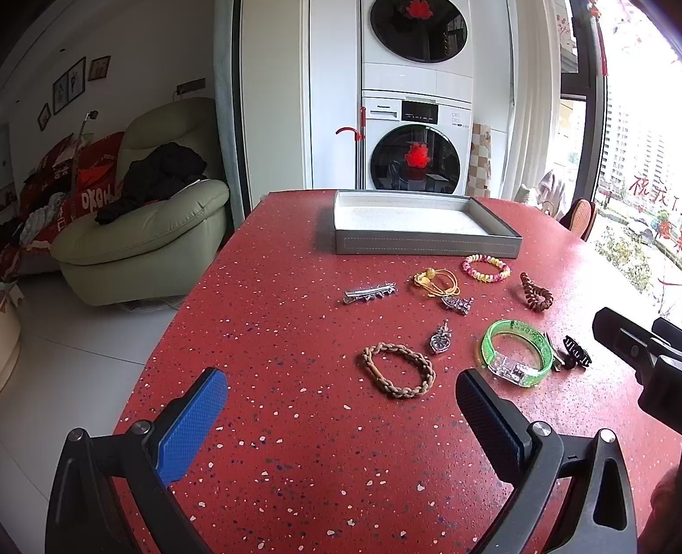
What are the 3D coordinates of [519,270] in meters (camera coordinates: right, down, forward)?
(0.263, -0.013, 0.343)

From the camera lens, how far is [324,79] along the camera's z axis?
3.687 ft

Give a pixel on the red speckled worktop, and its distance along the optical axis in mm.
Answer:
(293, 453), 150 mm

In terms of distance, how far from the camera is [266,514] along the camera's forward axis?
112 millimetres

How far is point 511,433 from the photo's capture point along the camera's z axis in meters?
0.061

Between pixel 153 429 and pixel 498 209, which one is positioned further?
pixel 498 209

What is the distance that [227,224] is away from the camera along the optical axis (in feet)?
4.061

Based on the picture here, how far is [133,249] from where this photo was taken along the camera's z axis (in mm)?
863

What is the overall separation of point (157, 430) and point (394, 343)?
204 millimetres

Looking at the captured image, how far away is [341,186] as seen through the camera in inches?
57.26

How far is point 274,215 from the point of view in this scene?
522 mm

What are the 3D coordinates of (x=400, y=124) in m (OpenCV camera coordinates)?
(0.300, -0.785, 1.217)

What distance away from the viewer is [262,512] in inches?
4.45

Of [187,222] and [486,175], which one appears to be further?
[486,175]

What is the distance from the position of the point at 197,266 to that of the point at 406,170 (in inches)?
44.16

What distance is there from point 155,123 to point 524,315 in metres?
1.871

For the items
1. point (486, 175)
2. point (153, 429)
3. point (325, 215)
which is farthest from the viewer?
point (486, 175)

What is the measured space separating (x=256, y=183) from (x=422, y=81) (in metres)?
0.977
